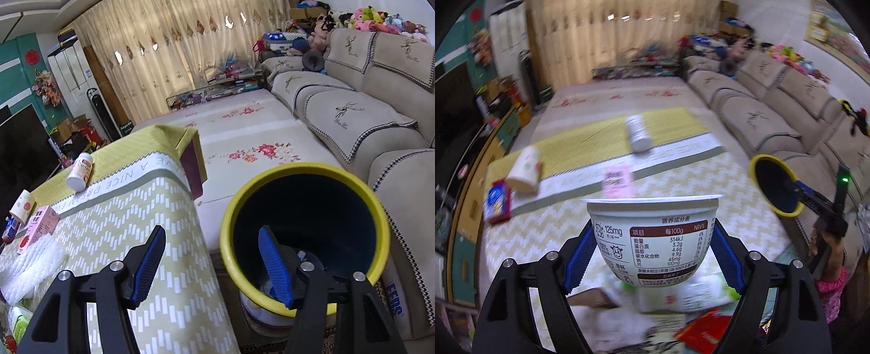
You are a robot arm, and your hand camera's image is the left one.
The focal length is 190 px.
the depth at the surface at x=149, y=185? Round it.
Estimated at 27 cm.

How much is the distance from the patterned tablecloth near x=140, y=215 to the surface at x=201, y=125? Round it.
The distance is about 157 cm.

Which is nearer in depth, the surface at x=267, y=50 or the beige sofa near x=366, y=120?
Should be the beige sofa near x=366, y=120.

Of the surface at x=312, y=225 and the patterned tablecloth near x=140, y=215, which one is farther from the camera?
I think the surface at x=312, y=225.

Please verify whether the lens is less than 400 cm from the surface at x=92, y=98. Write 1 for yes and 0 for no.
1

